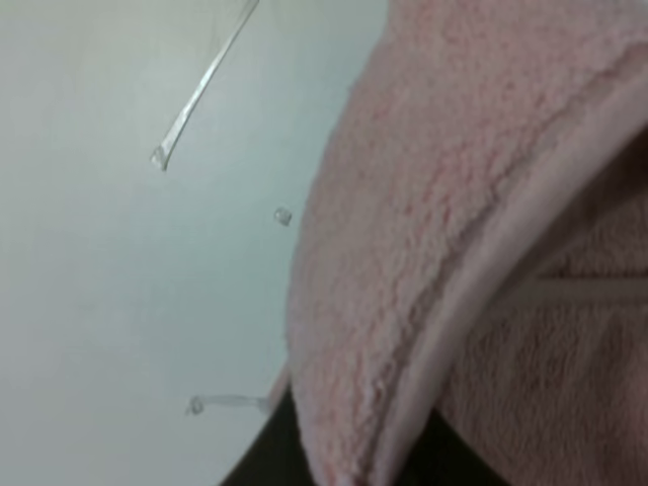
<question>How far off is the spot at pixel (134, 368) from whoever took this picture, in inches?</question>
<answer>I'd say 10.1 inches.</answer>
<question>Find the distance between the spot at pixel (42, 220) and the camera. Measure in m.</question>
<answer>About 0.260 metres from the camera.</answer>
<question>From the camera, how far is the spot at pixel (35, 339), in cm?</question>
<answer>That's 26.4 centimetres.</answer>
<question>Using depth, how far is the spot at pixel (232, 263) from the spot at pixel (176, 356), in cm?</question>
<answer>It comes to 4.5 centimetres.</answer>
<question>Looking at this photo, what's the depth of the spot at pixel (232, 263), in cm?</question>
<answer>Maybe 24.4 centimetres.</answer>
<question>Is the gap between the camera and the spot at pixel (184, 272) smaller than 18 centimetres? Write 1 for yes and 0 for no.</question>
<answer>0</answer>
